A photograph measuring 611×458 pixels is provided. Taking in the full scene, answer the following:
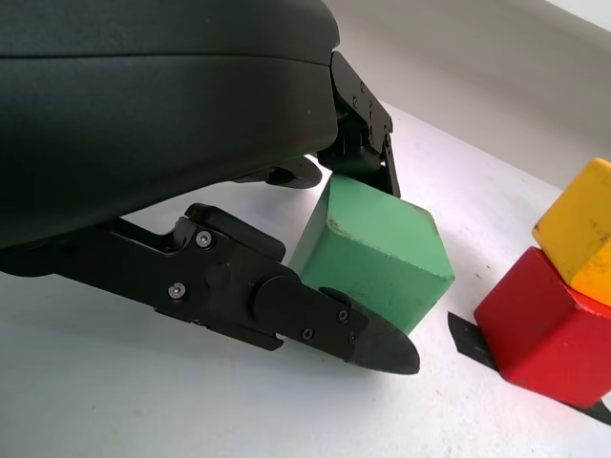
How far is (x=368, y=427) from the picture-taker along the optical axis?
0.411ft

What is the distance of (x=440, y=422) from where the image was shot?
0.14 m

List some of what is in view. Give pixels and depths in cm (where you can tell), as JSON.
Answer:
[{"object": "green block", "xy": [373, 251]}, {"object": "red block", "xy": [549, 324], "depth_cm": 15.9}]

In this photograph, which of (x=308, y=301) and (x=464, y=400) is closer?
(x=308, y=301)

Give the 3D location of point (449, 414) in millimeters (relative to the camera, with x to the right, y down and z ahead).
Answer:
(56, 73, 144)

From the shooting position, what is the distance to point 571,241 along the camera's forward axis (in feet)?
0.54

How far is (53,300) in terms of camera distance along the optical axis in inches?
4.66

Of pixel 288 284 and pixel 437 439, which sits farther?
pixel 437 439

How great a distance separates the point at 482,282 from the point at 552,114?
49.8 centimetres

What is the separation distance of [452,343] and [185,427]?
129mm

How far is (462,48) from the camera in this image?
1.846 ft

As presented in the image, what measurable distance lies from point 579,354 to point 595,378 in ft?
0.06

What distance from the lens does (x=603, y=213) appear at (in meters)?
0.15

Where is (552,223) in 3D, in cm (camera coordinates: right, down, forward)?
(12.0, -0.1, 18.1)

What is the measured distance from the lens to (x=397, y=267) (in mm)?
114

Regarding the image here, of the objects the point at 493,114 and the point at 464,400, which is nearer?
the point at 464,400

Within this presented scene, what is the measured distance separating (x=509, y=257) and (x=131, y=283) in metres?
0.29

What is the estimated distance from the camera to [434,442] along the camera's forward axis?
0.429 feet
